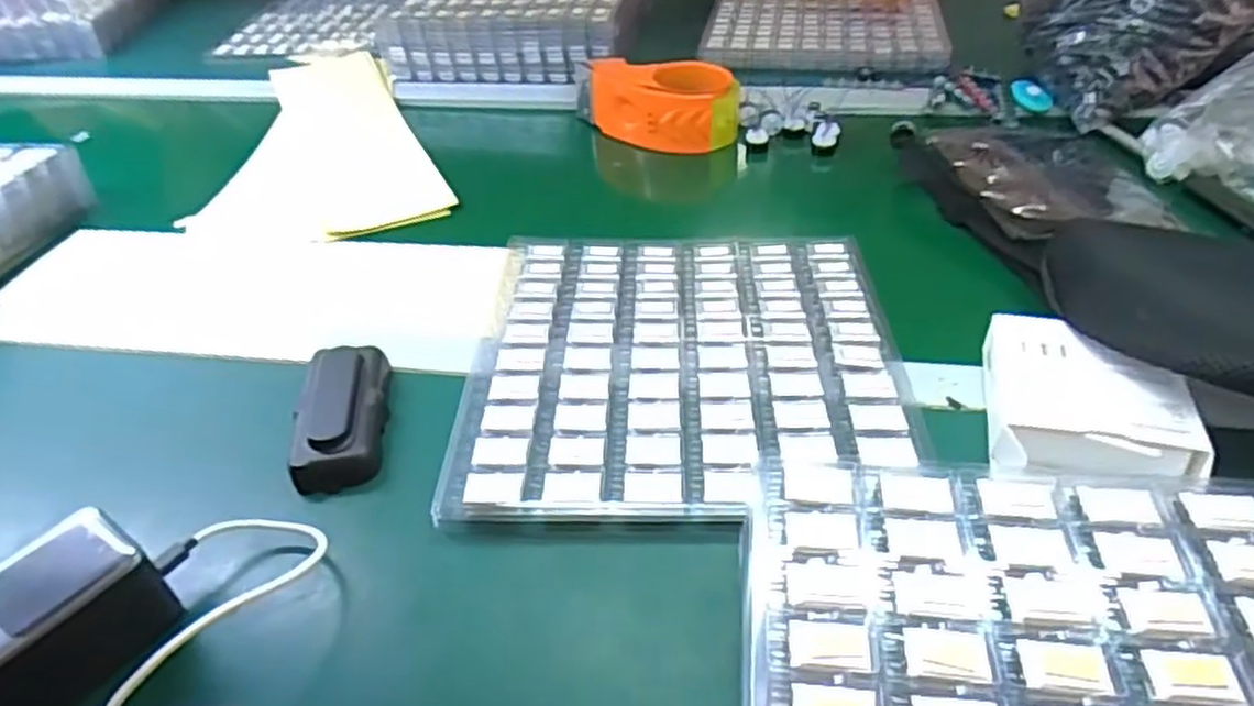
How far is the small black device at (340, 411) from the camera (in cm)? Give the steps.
Opposite edges: (351, 346), (330, 493)
Real size: about 9.0 cm
Size in pixels = sqrt((351 - 330)^2 + (493 - 346)^2) = 148 px
Focal length: about 800 px
Depth = focal length * real size / size in pixels = 800 * 9.0 / 148 = 48.6 cm
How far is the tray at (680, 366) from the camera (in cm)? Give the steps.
Opposite edges: (446, 445), (922, 438)
Real size: about 31.0 cm
Size in pixels = sqrt((922 - 446)^2 + (445 - 438)^2) = 476 px
Depth = focal length * real size / size in pixels = 800 * 31.0 / 476 = 52.1 cm
